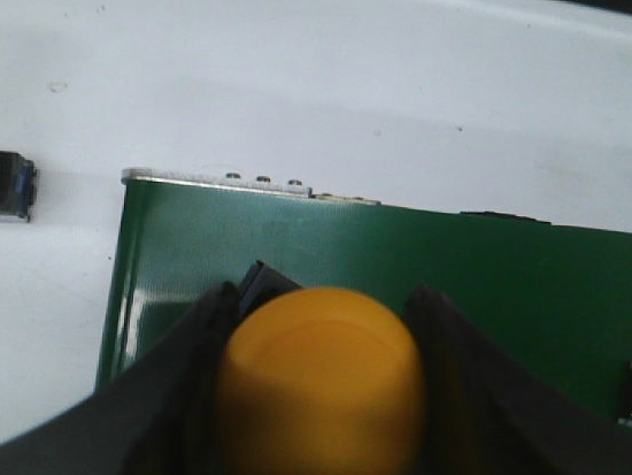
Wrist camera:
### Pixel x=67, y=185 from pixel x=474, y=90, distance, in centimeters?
24.9

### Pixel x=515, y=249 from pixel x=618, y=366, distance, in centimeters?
7.3

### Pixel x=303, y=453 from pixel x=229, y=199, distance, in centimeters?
15.9

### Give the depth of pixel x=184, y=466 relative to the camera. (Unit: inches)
3.4

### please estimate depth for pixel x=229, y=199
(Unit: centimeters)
24.2

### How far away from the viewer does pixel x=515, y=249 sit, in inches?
10.6

